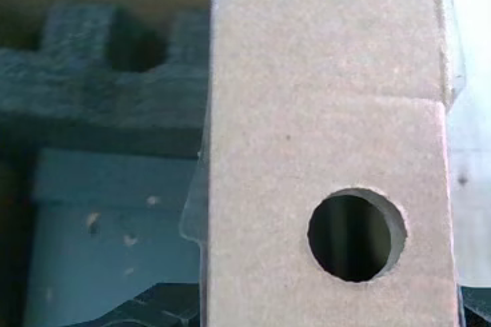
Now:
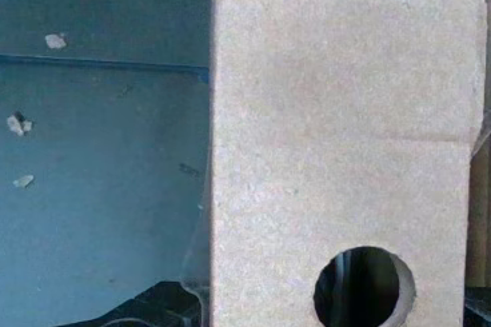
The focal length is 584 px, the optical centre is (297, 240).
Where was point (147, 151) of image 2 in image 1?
[195, 259]
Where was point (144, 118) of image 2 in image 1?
[195, 241]
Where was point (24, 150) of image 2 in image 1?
[131, 253]
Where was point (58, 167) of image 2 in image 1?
[146, 265]
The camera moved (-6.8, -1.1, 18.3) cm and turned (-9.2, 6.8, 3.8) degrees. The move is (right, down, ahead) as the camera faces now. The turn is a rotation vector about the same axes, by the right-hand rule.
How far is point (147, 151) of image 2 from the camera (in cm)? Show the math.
Same point in image 1: (195, 259)
Lens distortion: small
Without the rotation = (195, 259) rotated by (9.2, -6.8, -3.8) degrees = (119, 173)
Parallax in x = 119 − 147 = -28 px
Pixels from centre = 119 − 297 = -178 px
Depth = (focal length × move right − pixels from centre × move ahead) / parallax = (584 × (-6.8) − (-178) × 18.3) / (-28) = (-3971.2 − (-3257.4)) / (-28) = -713.8 / (-28) = 25.5 cm
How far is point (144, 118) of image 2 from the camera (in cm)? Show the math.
Same point in image 1: (195, 241)
Lens distortion: small
Without the rotation = (195, 241) rotated by (9.2, -6.8, -3.8) degrees = (117, 155)
Parallax in y = 155 − 118 = 37 px
Pixels from centre = 155 − 240 = -85 px
Depth = (focal length × move down − pixels from centre × move ahead) / parallax = (584 × (-1.1) − (-85) × 18.3) / 37 = (-642.4 − (-1555.5)) / 37 = 913.1 / 37 = 24.7 cm
